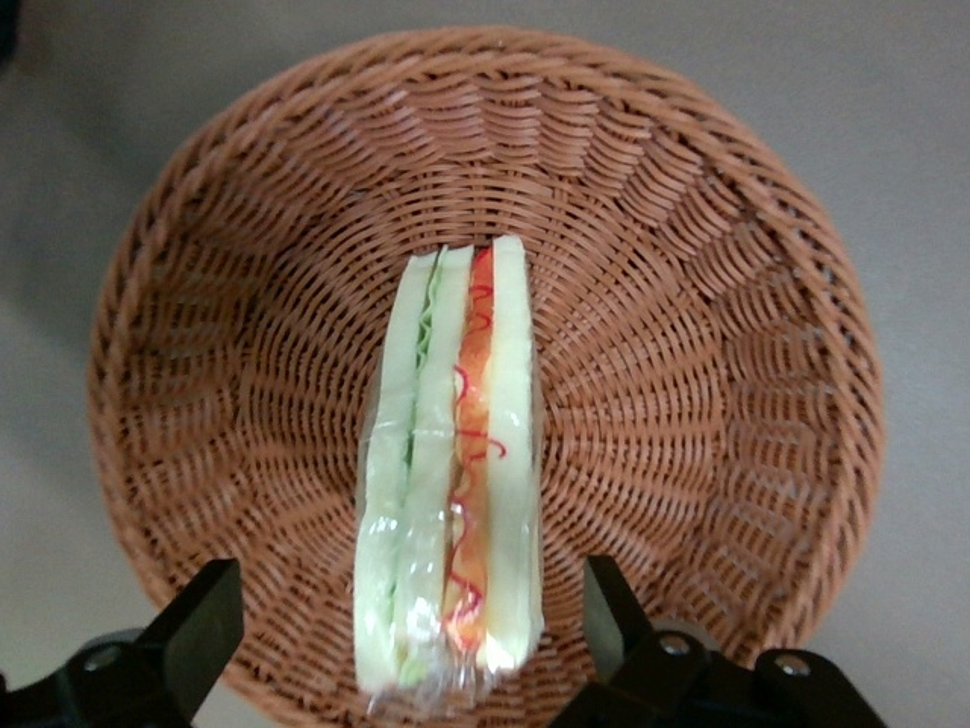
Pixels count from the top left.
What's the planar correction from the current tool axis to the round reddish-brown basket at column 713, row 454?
0.109 m right, 0.002 m up

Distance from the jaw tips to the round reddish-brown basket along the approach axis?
~0.089 m

